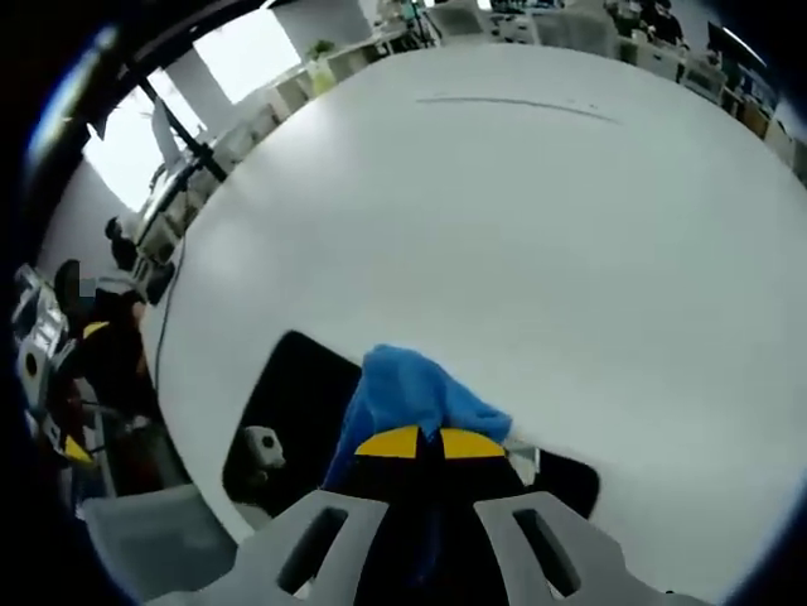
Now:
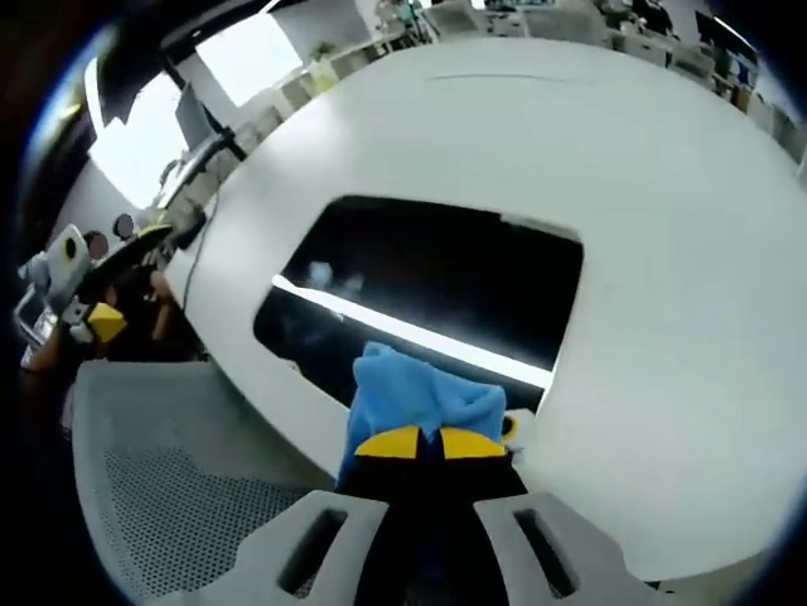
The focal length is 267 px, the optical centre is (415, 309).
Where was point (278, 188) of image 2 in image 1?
[234, 266]
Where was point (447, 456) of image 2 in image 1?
on the gripper
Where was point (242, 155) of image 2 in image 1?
[222, 176]
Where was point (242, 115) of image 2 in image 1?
[237, 113]
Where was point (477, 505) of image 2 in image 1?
on the gripper
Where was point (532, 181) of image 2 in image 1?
[562, 357]
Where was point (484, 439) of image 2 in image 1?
on the gripper
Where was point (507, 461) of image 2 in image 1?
on the gripper
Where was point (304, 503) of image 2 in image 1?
on the gripper
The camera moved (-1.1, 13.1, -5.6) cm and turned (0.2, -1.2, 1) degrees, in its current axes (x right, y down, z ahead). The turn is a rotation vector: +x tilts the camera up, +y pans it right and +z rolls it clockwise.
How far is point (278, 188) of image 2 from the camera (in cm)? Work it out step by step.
Same point in image 1: (234, 266)
Lens distortion: too large to triangulate
Depth by eye ≈ 32.7 cm
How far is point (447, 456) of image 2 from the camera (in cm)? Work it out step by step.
Same point in image 1: it moves with the camera, so can't triangulate
Depth by eye ≈ 8.0 cm
